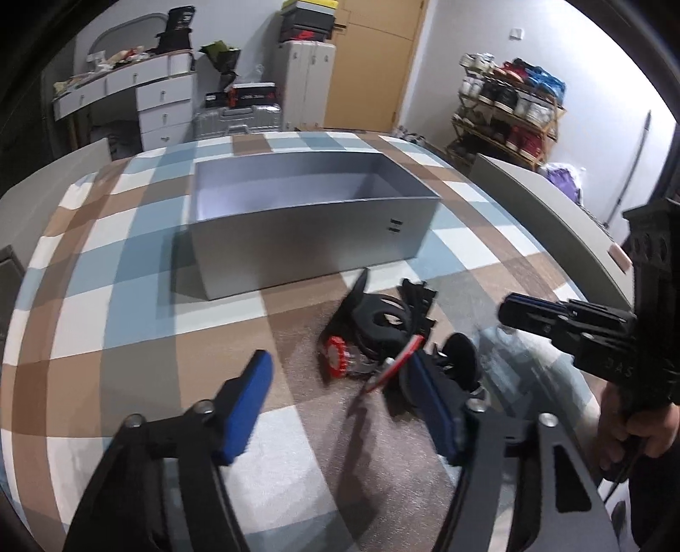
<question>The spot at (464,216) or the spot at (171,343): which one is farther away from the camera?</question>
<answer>The spot at (464,216).</answer>
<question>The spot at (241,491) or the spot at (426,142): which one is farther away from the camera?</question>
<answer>The spot at (426,142).</answer>
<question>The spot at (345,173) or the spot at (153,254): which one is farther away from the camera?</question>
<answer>The spot at (345,173).</answer>
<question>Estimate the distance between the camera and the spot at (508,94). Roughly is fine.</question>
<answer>87 centimeters.</answer>
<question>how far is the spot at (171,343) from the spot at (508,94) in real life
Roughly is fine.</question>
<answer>164 centimeters.</answer>
